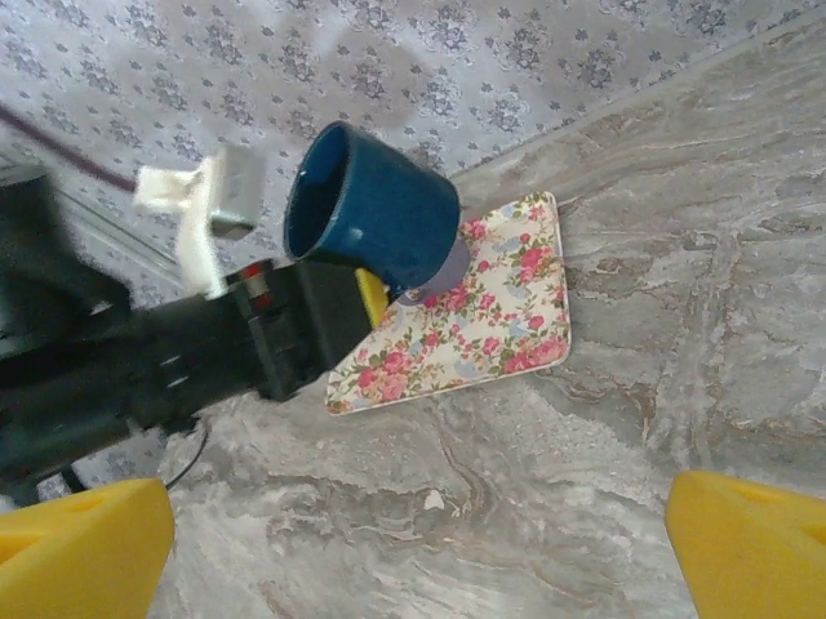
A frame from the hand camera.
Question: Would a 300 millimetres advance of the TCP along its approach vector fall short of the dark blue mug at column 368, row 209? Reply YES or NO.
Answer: NO

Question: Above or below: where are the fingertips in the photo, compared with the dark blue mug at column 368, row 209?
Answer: below

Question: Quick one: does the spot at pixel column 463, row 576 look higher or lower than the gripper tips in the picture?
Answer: lower

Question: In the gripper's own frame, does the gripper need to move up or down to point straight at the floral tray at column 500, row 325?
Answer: down

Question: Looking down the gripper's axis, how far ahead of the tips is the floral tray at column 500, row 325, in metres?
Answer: 0.38 metres

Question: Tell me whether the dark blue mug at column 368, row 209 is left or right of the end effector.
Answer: left

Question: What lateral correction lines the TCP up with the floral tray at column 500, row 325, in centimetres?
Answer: 9 centimetres right

